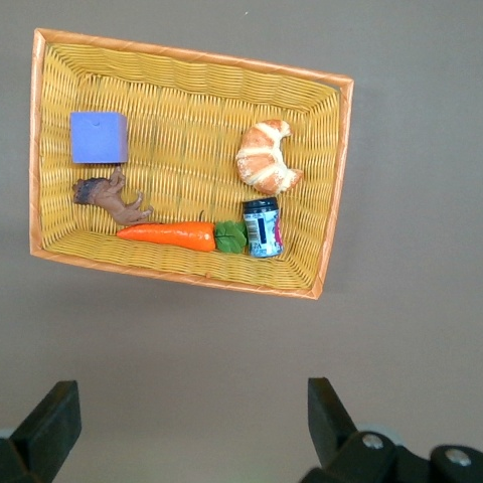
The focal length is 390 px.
Input: Width of the yellow basket please. In centimeters, please. Return JSON.
Output: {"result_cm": 39.1}
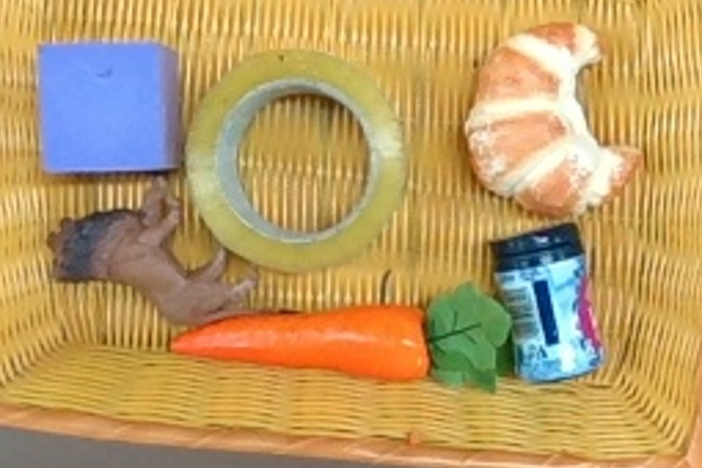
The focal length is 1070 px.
Input: Width of the tape please. In centimeters, please. Return JSON.
Output: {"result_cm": 11.1}
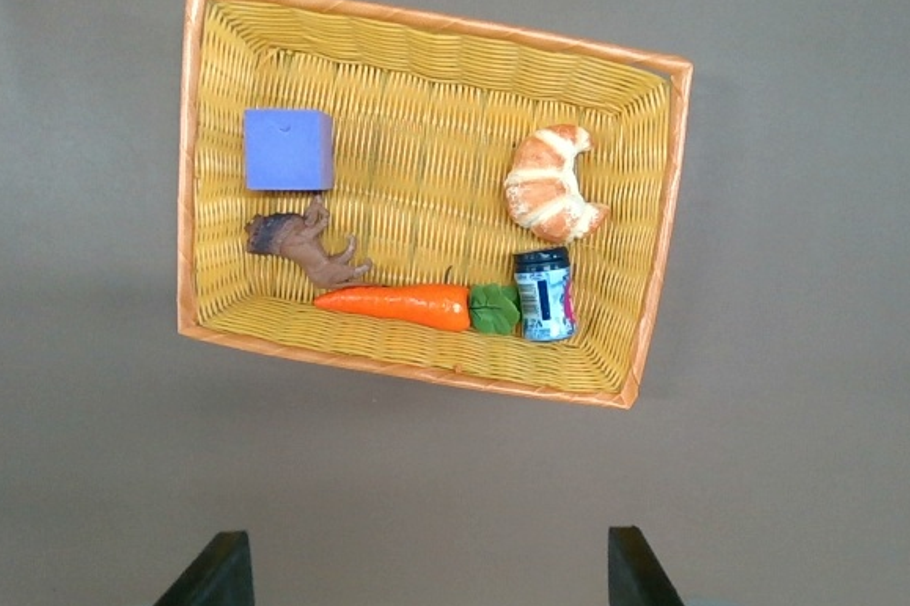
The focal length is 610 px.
Input: Width of the basket please. In centimeters, please. Return JSON.
Output: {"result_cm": 38.9}
